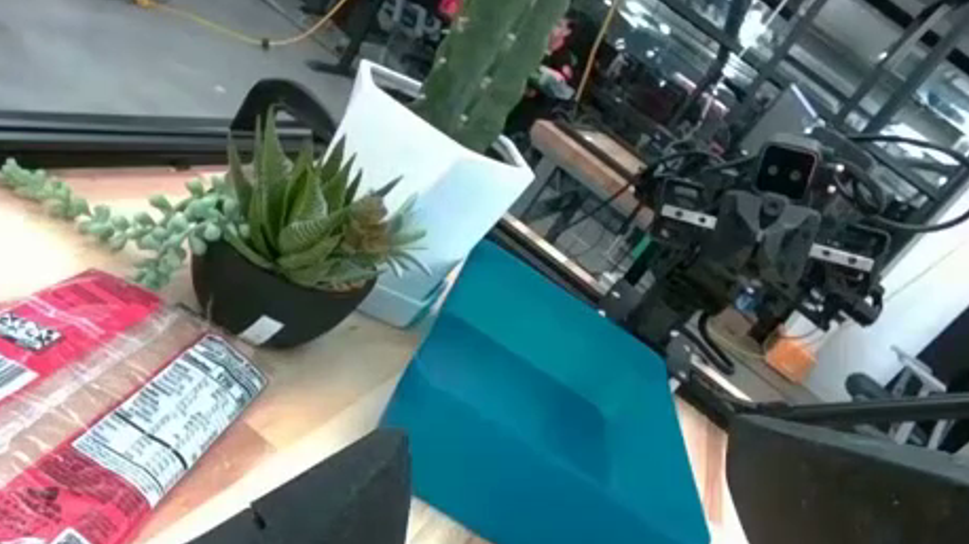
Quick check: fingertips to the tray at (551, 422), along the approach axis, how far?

35.7 centimeters

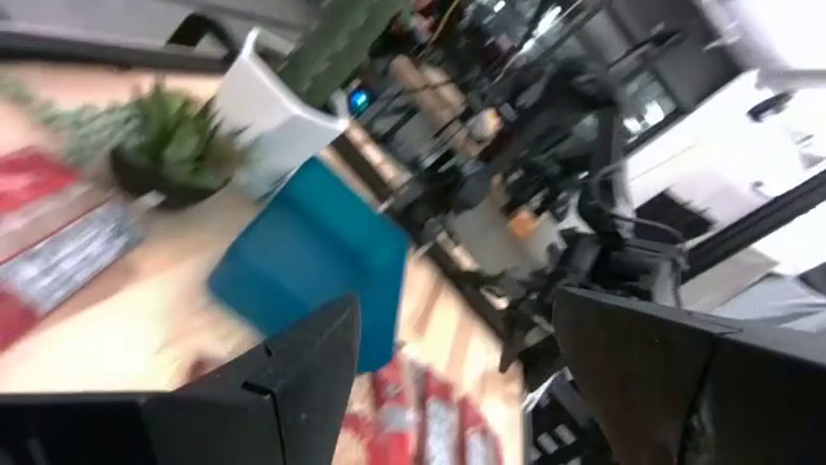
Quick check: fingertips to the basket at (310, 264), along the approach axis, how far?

37.0 centimeters

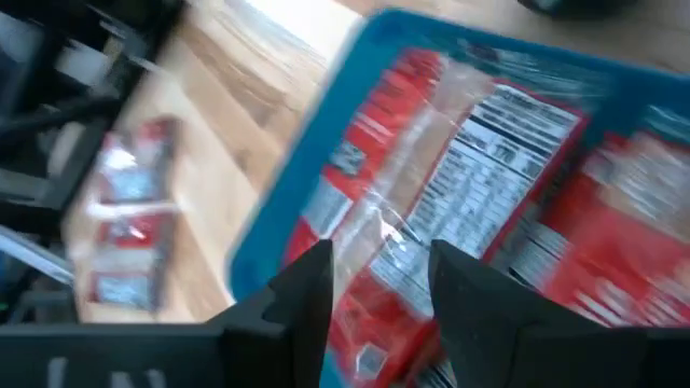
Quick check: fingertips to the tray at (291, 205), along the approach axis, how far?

12.8 centimeters

